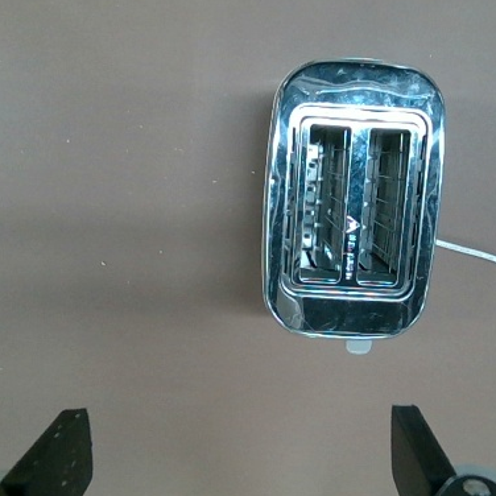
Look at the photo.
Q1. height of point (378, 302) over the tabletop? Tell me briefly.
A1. It's 18.3cm up.

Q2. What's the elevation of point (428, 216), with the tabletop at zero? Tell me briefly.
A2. It's 17.9cm up.

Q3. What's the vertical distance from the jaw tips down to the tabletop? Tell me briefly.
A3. The tips are 47.3cm up.

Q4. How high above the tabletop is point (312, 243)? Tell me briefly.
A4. Its height is 10.3cm.

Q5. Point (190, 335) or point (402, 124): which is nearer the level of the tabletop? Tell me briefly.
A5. It's point (190, 335).

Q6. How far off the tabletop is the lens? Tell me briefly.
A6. The camera is at 62.8cm.

